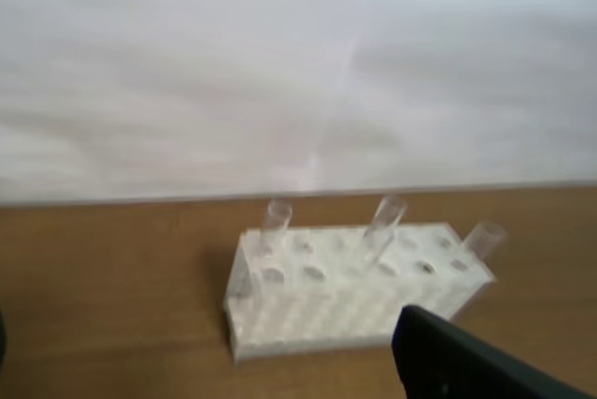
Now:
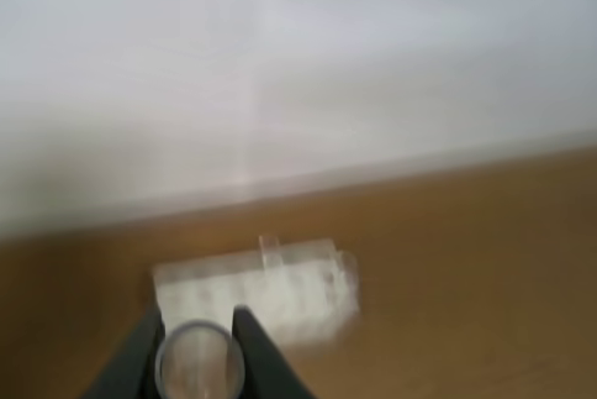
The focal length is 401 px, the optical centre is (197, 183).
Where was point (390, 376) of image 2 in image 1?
hidden
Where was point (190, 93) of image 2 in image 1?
[286, 31]
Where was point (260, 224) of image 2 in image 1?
[328, 215]
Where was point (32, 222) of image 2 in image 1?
[72, 187]
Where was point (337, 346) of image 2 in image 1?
hidden
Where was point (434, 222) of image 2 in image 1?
[517, 230]
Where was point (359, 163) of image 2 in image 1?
[432, 160]
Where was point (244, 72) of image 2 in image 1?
[346, 14]
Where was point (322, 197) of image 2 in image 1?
[390, 197]
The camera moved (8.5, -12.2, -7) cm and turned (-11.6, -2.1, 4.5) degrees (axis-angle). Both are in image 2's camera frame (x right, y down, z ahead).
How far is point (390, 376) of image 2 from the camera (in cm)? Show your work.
Match in image 1: hidden, so can't triangulate
Depth by eye ≈ 40.7 cm
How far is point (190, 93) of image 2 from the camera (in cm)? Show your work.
Match in image 1: (286, 31)
Lens distortion: small
Corrected for the turn = (286, 31) rotated by (11.6, 2.1, -4.5) degrees = (295, -81)
Disparity in y = -81 - 93 = -174 px
Pixels from centre = -81 - 183 = -264 px
Depth = (focal length · move down - pixels from centre · move ahead) / disparity = (401 · (-12.2) - (-264) · (-7)) / (-174) = (-4892.2 - 1848) / (-174) = -6740.2 / (-174) = 38.7 cm
